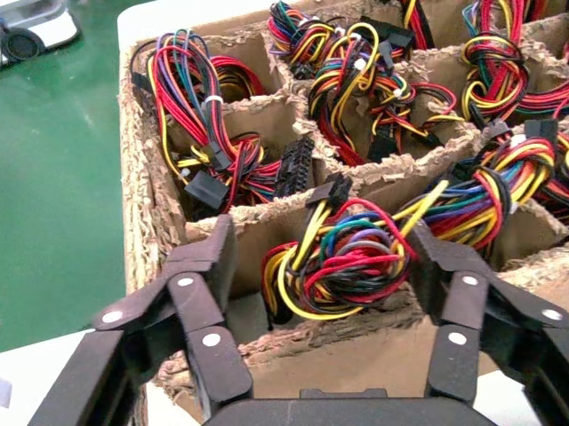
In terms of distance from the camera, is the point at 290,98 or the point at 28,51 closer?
the point at 290,98

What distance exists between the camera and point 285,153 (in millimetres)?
238

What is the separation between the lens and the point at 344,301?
166 mm

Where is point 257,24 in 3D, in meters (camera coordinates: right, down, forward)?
(-0.021, -0.145, 0.299)

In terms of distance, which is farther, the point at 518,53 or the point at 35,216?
the point at 35,216

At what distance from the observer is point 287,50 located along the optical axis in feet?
0.90

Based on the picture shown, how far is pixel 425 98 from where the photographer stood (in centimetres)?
26.4

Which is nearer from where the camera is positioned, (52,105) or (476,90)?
(476,90)

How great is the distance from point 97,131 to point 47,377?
3.710ft

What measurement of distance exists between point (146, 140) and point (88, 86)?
189.9 centimetres

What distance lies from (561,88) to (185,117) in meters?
0.25

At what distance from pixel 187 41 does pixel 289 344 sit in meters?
0.19

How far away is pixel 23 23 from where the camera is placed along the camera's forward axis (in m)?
1.87

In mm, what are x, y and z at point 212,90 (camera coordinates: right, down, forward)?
(-45, -77, 245)

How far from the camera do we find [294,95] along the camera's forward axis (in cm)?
25.8

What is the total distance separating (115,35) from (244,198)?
222.0cm

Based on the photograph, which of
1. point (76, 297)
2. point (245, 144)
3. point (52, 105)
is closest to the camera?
point (245, 144)

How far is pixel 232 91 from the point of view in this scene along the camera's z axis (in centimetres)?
30.3

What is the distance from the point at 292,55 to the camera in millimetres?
273

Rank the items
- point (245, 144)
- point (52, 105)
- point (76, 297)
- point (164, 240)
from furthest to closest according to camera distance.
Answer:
point (52, 105) → point (76, 297) → point (245, 144) → point (164, 240)

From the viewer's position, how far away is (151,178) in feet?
0.72

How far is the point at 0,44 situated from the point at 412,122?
230.0 centimetres

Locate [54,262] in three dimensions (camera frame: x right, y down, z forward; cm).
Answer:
(-77.7, 16.7, 131.7)
